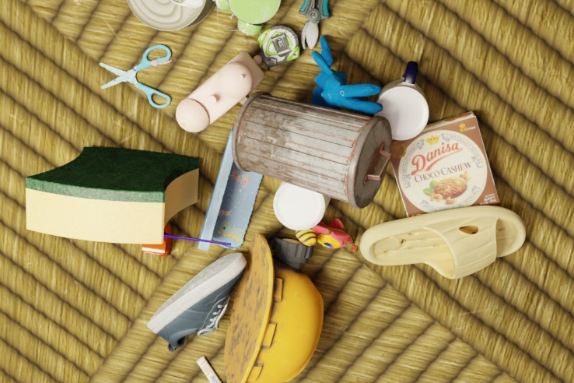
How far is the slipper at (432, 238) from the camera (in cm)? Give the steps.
Edges: (363, 257), (525, 227)
Actual span across the line of sight ≈ 25.6 cm
Span in pixels = √((525 − 363)² + (257 − 227)²) = 165 px
Focal length ≈ 710 px
Distance from the camera = focal length × actual span ÷ span in pixels = 710 × 25.6 ÷ 165 = 110.2 cm
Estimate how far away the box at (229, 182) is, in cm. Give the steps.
Edges: (233, 130), (202, 238)
Actual span across the line of sight ≈ 18.3 cm
Span in pixels = √((233 − 202)² + (238 − 130)²) = 112 px
Distance from the camera = focal length × actual span ÷ span in pixels = 710 × 18.3 ÷ 112 = 116.0 cm
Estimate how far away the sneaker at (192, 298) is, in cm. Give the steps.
Edges: (155, 333), (245, 256)
Actual span across the line of sight ≈ 19.8 cm
Span in pixels = √((245 − 155)² + (333 − 256)²) = 118 px
Distance from the camera = focal length × actual span ÷ span in pixels = 710 × 19.8 ÷ 118 = 119.1 cm
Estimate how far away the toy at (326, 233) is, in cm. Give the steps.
Edges: (296, 237), (357, 246)
Actual span across the line of sight ≈ 9.8 cm
Span in pixels = √((357 − 296)² + (246 − 237)²) = 62 px
Distance from the camera = focal length × actual span ÷ span in pixels = 710 × 9.8 ÷ 62 = 112.2 cm
